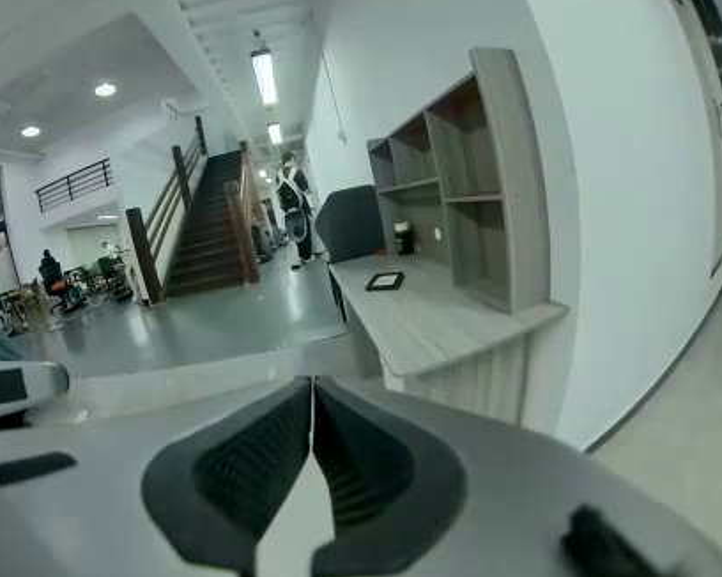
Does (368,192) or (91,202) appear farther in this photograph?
(91,202)

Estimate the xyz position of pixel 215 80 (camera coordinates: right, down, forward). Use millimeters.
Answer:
(-1566, -2314, 2136)

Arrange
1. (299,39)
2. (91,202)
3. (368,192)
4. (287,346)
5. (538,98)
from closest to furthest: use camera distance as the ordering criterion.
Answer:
(538,98), (368,192), (287,346), (299,39), (91,202)

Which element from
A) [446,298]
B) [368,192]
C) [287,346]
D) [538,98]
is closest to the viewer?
[538,98]

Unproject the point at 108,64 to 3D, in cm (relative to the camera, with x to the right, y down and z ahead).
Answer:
(-281.7, -252.5, 154.3)

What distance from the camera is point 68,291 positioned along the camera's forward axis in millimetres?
2946

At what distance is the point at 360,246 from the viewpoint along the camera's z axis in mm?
1554

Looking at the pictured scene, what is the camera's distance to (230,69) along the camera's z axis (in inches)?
87.02

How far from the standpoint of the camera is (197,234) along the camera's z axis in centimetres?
335.4

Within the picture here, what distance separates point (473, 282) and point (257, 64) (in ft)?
8.691

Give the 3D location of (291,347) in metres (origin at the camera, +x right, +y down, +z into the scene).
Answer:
(-0.404, 0.359, 1.546)

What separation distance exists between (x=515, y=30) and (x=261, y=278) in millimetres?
3317

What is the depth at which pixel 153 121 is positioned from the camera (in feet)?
9.737

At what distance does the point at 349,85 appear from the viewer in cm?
155.6

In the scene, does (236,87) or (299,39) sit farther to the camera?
(236,87)

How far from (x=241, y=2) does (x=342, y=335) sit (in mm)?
2721

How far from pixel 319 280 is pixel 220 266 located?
59.74 inches

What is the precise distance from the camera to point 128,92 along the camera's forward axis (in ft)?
7.175

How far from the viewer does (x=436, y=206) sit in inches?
41.72

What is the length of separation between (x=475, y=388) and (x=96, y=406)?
95.24 inches

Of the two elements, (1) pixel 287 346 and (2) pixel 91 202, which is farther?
(2) pixel 91 202

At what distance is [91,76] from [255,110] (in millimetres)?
2393

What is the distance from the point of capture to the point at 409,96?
3.100ft
